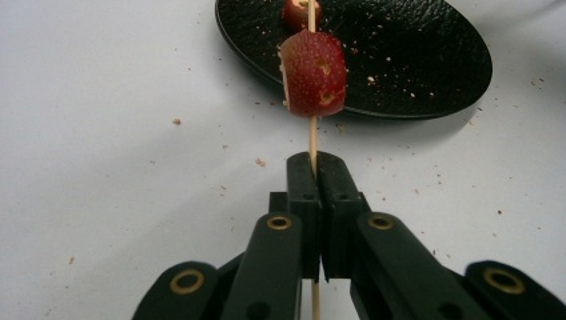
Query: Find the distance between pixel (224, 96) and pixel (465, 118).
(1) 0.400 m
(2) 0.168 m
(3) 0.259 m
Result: 2
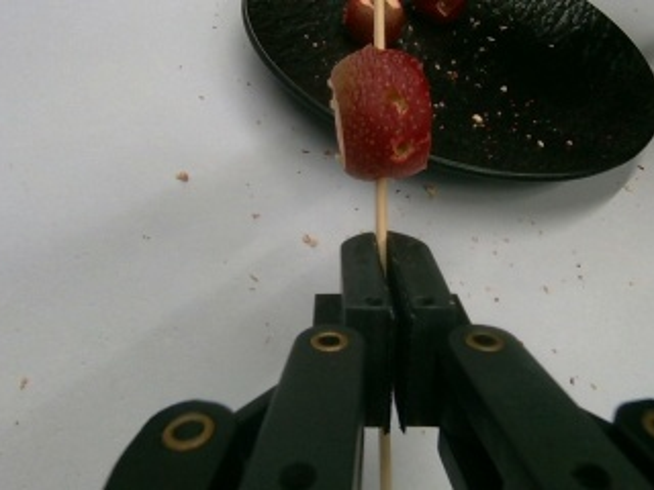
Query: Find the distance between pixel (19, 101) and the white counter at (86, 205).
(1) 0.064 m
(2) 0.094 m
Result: 1
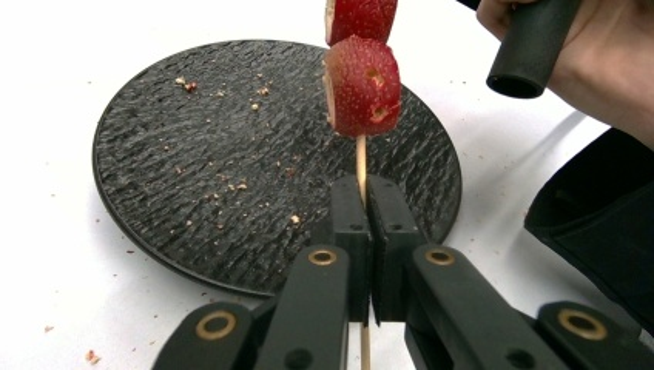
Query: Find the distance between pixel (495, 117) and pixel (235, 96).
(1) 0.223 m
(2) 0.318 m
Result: 1
